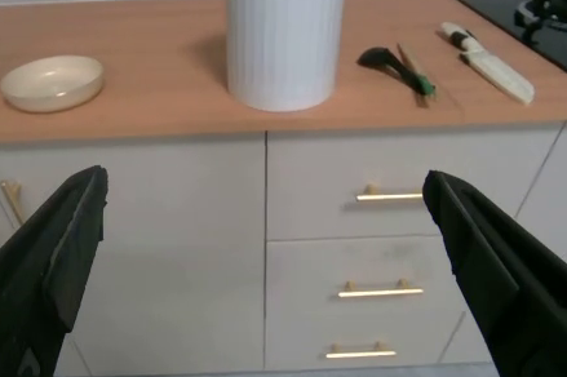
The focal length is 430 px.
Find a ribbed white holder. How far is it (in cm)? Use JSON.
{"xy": [284, 31], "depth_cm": 43.1}
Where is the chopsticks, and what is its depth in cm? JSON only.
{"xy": [411, 67], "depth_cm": 55.6}
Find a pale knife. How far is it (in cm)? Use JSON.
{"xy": [487, 63], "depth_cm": 55.4}
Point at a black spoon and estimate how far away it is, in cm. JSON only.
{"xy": [375, 57], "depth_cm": 56.1}
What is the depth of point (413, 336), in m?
0.805
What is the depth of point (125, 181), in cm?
54.0
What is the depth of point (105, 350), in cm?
80.8
